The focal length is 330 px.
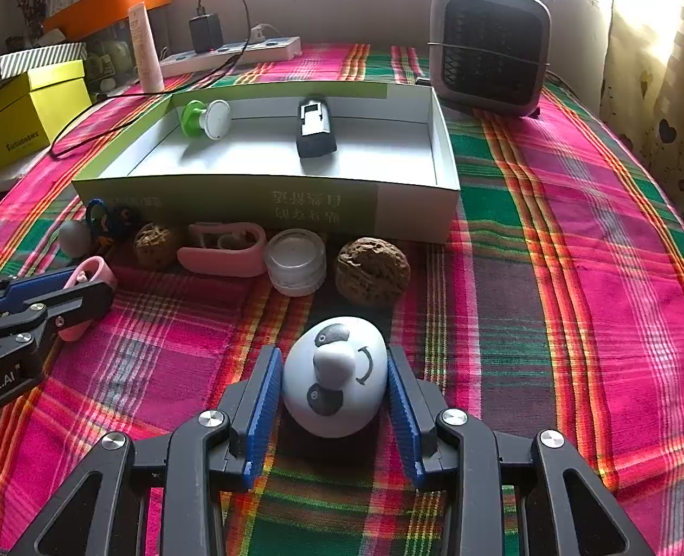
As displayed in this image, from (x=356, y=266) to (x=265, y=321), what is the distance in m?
0.05

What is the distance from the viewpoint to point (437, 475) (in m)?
0.07

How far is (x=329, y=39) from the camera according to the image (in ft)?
1.72

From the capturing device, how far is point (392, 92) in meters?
0.24

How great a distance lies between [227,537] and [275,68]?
48.0 cm

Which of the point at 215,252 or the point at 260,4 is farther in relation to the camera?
the point at 260,4

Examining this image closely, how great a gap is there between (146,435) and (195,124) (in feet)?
0.77

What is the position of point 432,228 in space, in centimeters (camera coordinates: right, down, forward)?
(4.5, -2.4, 15.9)

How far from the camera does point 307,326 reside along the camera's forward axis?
0.14 meters

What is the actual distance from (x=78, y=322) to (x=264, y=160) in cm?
16.1

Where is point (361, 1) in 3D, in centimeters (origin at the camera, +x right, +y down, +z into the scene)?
(4.3, -51.0, 46.2)

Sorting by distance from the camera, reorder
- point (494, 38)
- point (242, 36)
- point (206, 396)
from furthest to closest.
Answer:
1. point (242, 36)
2. point (494, 38)
3. point (206, 396)

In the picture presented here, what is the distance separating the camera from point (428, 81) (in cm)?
31.9

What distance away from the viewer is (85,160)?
26.3 cm

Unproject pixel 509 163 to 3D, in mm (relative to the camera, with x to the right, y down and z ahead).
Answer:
(130, -87, 224)

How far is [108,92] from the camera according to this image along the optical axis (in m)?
0.45

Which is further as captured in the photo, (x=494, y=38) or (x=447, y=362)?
(x=494, y=38)

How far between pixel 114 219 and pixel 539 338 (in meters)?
0.24

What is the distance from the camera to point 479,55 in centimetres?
23.8

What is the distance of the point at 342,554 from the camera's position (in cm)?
8.4

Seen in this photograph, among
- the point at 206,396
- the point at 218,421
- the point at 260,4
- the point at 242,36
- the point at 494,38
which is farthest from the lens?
the point at 242,36

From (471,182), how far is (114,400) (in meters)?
0.24

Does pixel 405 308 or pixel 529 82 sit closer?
pixel 405 308
